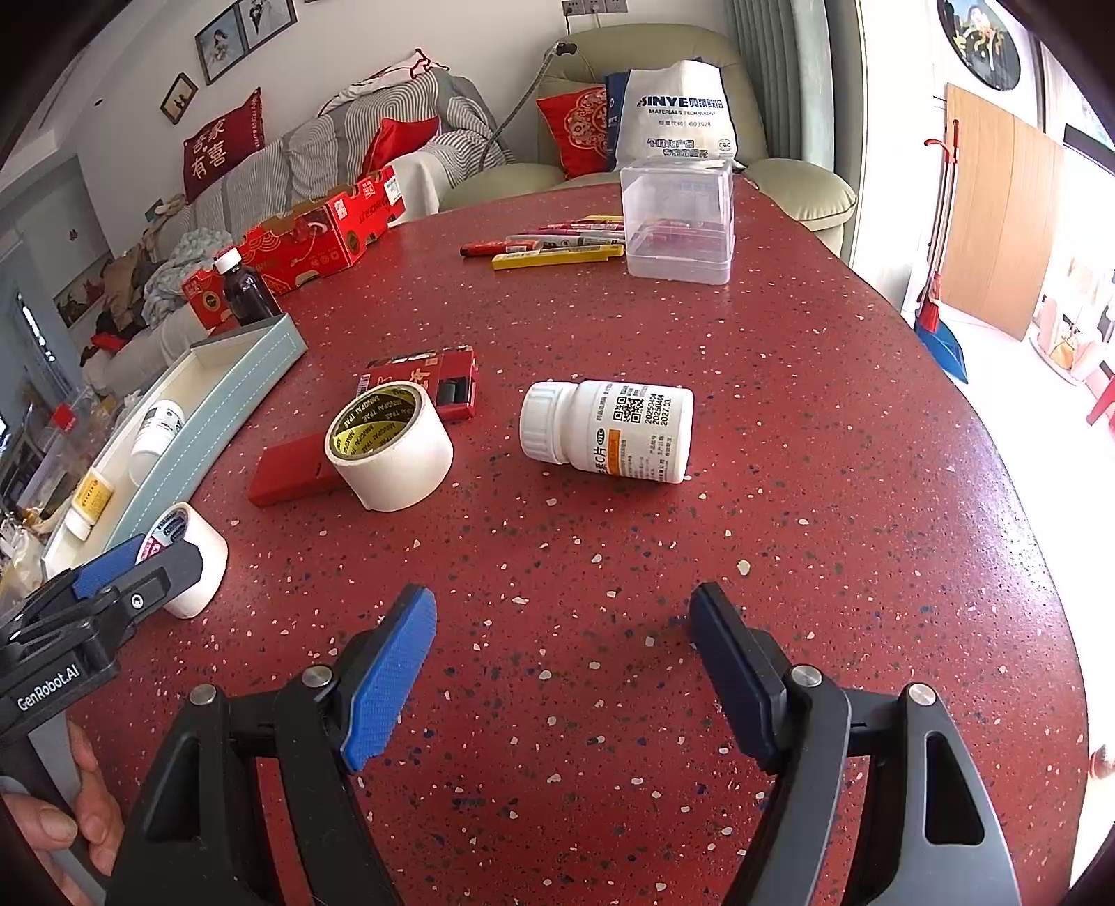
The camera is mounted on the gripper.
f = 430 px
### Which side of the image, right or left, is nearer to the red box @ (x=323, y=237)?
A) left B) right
A) left

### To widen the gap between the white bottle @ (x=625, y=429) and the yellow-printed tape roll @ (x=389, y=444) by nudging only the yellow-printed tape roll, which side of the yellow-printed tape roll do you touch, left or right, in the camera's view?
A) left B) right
B) right

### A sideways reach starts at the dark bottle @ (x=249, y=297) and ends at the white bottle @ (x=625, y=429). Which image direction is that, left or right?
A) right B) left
A) right

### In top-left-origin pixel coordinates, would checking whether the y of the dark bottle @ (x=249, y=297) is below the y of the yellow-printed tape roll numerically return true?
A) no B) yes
B) yes

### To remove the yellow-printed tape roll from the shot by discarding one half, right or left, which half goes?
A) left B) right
A) left

